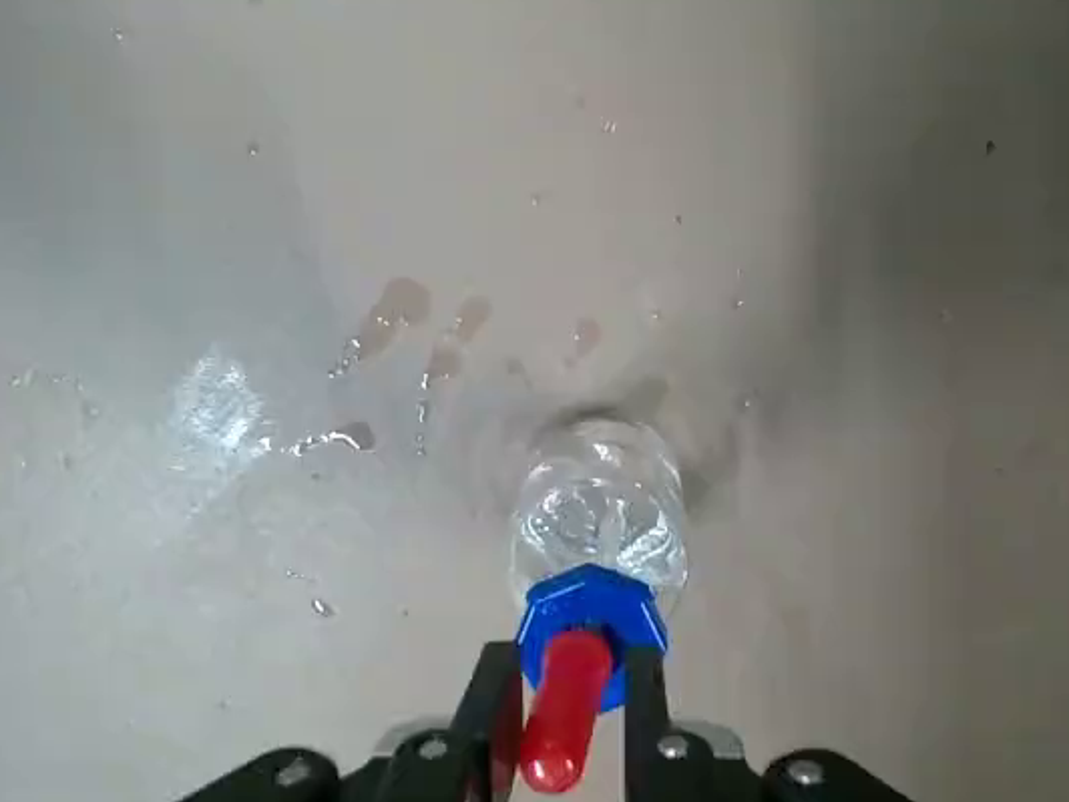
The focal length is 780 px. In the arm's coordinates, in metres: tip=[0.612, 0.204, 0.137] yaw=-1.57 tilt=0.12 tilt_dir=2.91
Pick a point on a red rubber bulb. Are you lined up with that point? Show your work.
Red rubber bulb: pixel (551, 748)
Where the gripper would land: (576, 682)
Error right in the image ≈ -0.004 m
Error up in the image ≈ -0.005 m
Image right, in the arm's axes = (cos(yaw), sin(yaw)) = (cos(-1.57), sin(-1.57)) = (0.001, -1.000)
Image up, in the arm's axes = (-sin(yaw), cos(yaw)) = (1.000, 0.001)
Move = error right × image right + error up × image up = -0.004 × (0.001, -1.000) + (-0.005) × (1.000, 0.001) = (-0.005, 0.004) m
New position = tip + move = (0.612, 0.204) + (-0.005, 0.004) = (0.607, 0.208) m
Distance to move = √((-0.005)² + 0.004²) = 0.006 m
Lined up (within 0.02 m)? 0.006 < 0.02, so yes
